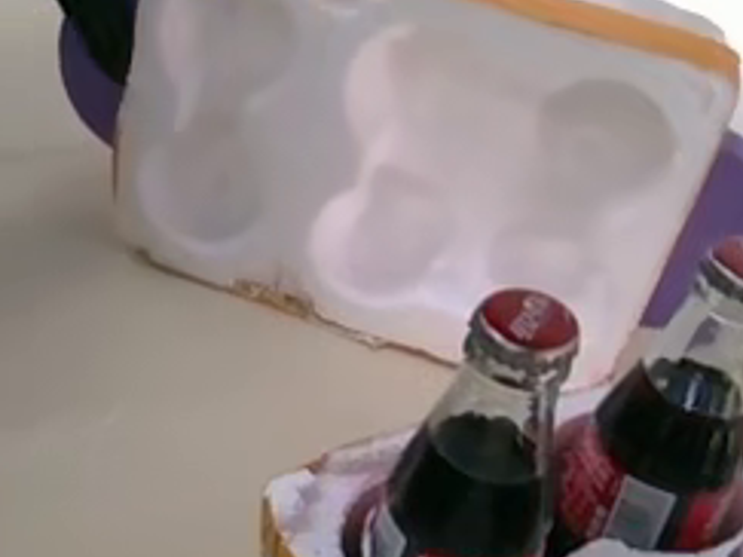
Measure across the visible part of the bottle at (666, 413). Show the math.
Actual size ~ 9.1 cm
Endpoints: (636, 546), (700, 266)
Size in the image = sqrt((700 - 636)**2 + (546 - 266)**2) = 287 px
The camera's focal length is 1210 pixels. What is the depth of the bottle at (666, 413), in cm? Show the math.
Depth = focal length * actual size / size in the image = 1210 * 9.1 / 287 = 38.4 cm
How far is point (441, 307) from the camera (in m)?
0.562
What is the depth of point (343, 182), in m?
0.540
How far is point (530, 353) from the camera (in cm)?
30.8
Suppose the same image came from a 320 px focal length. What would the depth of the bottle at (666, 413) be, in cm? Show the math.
Depth = focal length * actual size / size in the image = 320 * 9.1 / 287 = 10.1 cm
